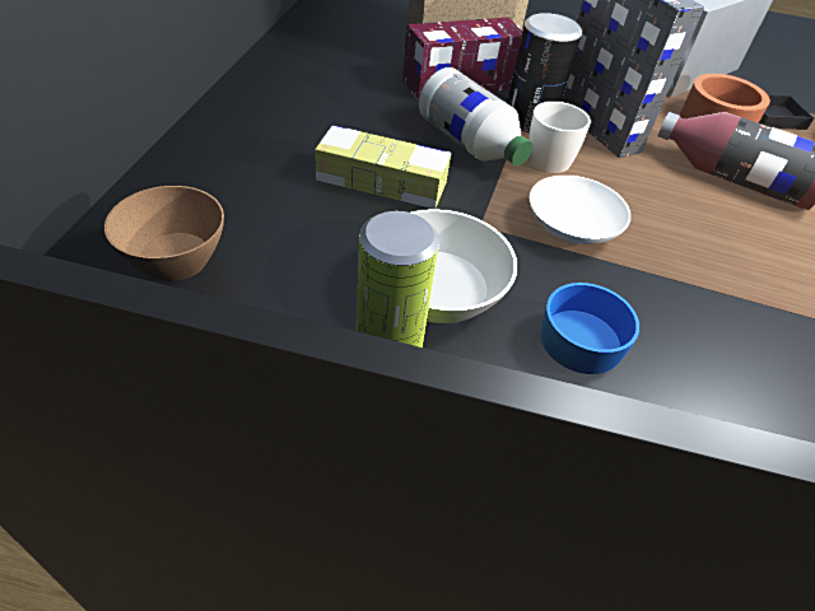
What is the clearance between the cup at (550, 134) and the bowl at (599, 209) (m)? 0.039 m
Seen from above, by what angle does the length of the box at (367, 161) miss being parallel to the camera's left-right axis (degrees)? 16°
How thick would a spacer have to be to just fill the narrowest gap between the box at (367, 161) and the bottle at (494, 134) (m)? 0.042 m
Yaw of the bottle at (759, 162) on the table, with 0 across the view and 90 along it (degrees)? 32°
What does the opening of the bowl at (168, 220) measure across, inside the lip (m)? 0.093 m
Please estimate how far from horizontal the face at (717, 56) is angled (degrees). 90°
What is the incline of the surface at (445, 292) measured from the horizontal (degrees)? 0°
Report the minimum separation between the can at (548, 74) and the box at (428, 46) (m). 0.046 m
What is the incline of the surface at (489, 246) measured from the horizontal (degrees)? 65°
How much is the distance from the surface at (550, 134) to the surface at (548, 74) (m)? 0.086 m
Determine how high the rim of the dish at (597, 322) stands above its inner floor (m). 0.031 m
